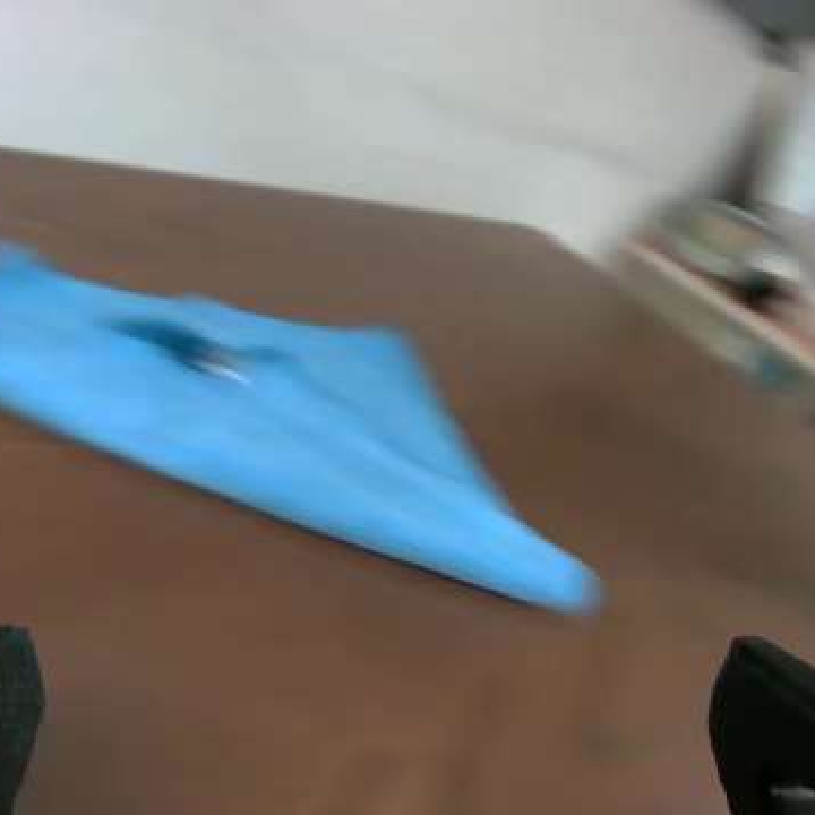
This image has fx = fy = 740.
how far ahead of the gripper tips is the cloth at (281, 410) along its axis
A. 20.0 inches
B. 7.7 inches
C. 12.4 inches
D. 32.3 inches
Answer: C
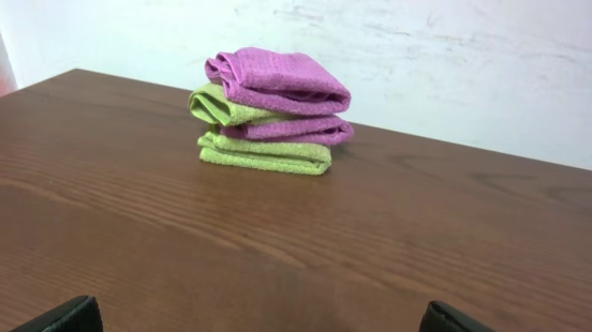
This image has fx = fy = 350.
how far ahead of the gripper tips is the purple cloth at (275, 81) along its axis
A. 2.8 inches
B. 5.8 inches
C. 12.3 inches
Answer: C
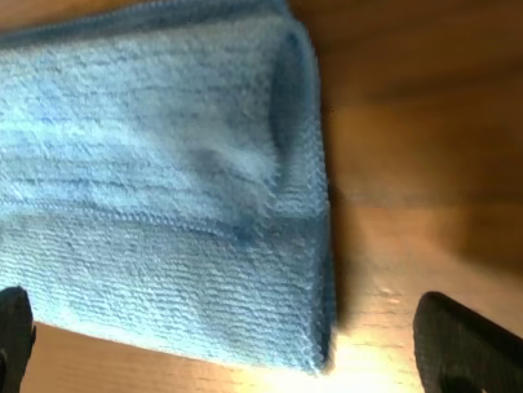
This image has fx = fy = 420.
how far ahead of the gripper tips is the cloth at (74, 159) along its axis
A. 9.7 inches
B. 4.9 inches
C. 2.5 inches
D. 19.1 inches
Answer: C
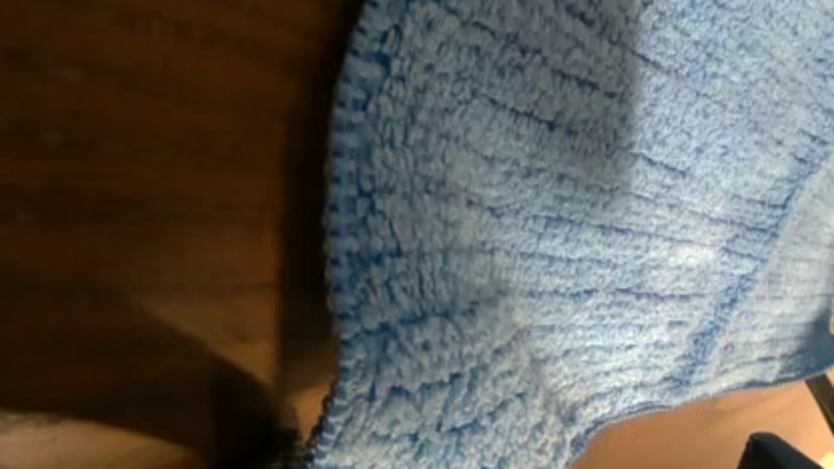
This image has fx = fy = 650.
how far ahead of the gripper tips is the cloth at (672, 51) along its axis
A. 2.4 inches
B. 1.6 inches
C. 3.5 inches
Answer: B
